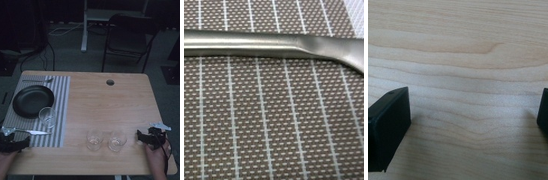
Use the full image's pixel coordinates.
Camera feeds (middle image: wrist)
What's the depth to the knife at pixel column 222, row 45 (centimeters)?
10.5
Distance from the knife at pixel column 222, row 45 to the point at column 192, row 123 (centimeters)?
3.7
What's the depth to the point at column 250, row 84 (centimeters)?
10.6
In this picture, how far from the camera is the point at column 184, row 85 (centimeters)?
10.1
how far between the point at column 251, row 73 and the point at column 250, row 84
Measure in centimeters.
0.6
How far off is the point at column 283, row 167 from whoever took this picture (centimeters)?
9.4
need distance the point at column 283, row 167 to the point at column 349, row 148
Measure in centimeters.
2.8
